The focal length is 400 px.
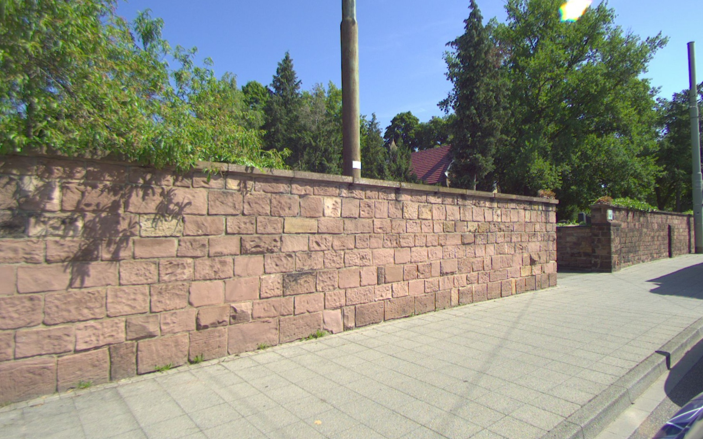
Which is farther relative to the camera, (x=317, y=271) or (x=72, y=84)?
(x=317, y=271)

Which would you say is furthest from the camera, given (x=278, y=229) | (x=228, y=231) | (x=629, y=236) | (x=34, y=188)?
(x=629, y=236)

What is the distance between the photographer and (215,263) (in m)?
4.14

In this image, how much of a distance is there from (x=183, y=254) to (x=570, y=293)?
24.9ft

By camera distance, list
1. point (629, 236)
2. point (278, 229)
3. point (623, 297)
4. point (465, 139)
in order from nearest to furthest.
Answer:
point (278, 229), point (623, 297), point (629, 236), point (465, 139)

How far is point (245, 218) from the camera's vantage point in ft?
14.3

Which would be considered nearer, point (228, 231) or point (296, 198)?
point (228, 231)

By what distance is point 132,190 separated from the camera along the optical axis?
3659 millimetres

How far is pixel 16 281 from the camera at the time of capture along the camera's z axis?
3.13m

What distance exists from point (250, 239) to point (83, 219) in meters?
1.52

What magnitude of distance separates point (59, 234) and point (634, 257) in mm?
16474

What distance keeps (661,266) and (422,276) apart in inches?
451

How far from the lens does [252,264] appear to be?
439 cm

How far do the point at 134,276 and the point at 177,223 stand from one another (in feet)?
1.93

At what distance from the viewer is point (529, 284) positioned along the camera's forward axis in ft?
27.5

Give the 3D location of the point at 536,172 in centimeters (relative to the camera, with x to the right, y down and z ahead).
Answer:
(1130, -278, 2452)

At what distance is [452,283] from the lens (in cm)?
668

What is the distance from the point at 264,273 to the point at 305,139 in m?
21.2

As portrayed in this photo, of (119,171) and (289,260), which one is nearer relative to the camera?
(119,171)

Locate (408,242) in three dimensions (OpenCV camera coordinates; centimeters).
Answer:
(86, 33, 603)

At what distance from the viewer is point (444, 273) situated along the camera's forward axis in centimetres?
652

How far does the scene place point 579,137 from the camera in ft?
104

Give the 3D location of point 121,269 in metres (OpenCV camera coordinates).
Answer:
(-2.04, 0.43, 3.59)
